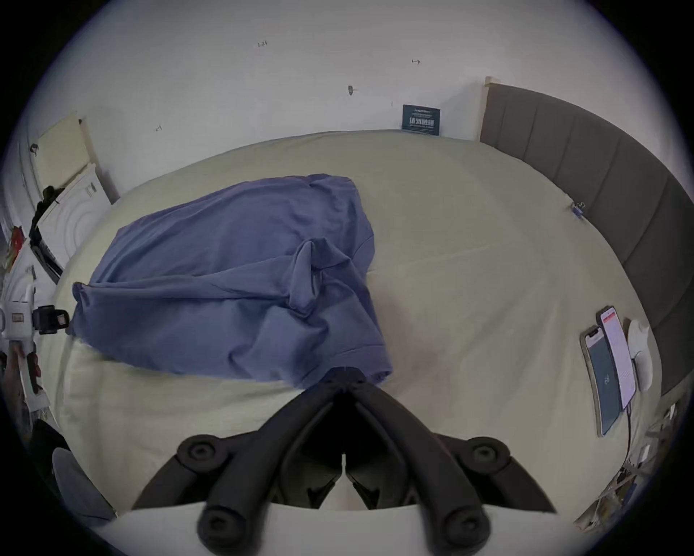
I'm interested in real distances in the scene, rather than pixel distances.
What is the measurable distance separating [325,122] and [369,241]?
2.643 ft

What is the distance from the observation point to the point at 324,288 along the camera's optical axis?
0.556 feet

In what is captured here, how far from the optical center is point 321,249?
18.4 cm

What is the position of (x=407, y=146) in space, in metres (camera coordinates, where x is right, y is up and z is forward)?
(0.175, 0.385, 0.503)

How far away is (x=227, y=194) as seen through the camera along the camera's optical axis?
0.288m

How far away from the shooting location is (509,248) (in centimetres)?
21.6

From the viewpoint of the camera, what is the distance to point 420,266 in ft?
0.679

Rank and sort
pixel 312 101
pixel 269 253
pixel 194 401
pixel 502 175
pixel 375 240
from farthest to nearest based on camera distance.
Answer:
pixel 312 101, pixel 502 175, pixel 375 240, pixel 269 253, pixel 194 401

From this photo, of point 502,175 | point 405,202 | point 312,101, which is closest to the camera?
point 405,202

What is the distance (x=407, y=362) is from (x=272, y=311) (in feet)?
0.382

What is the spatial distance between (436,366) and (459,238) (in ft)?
0.540

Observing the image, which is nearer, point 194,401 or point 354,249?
point 194,401

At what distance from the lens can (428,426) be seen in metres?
0.118

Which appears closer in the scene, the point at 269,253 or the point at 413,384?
the point at 413,384

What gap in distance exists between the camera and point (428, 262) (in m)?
0.210

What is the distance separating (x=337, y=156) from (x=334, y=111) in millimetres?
467

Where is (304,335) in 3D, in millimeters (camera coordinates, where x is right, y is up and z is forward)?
(-31, -41, 143)

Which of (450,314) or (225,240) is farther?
(225,240)

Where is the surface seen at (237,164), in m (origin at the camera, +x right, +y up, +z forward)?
(-0.333, 0.345, 0.505)

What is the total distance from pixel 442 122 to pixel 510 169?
51.3cm

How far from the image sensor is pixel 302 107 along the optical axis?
0.653 metres

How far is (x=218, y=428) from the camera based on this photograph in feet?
0.372

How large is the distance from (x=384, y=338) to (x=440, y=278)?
88mm
